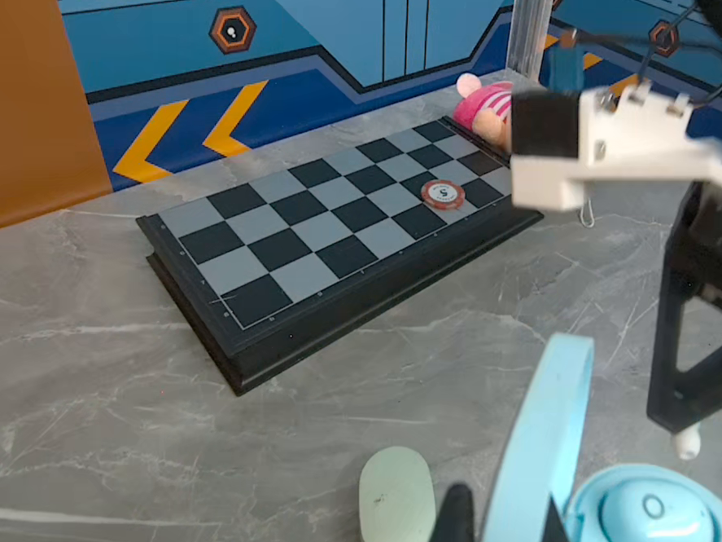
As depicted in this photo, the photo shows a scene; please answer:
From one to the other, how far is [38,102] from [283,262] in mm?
251

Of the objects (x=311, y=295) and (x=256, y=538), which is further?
(x=311, y=295)

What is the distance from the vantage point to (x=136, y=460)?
0.38 m

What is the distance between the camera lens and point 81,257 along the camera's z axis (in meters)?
0.50

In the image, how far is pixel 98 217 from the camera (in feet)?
1.77

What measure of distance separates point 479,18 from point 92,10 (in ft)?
1.59

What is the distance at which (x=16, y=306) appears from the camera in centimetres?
46.7

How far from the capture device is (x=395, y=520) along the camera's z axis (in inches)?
12.19

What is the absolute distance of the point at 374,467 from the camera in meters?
0.33

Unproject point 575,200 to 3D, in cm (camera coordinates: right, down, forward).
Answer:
(8.9, -2.7, 21.2)

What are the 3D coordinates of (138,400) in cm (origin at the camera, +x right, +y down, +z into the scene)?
(-13.1, 7.3, 40.4)

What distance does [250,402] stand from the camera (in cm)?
39.7

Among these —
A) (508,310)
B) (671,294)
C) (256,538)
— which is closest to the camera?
(671,294)

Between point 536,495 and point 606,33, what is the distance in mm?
786

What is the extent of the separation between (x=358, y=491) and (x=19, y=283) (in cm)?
30.9

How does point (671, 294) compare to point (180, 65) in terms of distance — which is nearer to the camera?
point (671, 294)

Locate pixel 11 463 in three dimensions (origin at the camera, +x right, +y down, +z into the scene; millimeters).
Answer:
(-185, 96, 381)

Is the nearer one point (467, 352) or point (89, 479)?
point (89, 479)

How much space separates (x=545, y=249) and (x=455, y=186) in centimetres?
10.3

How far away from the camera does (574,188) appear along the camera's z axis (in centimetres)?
20.9

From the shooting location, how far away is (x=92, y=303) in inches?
18.34

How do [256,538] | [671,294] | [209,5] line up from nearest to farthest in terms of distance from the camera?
[671,294], [256,538], [209,5]

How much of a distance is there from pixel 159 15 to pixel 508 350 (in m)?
0.41
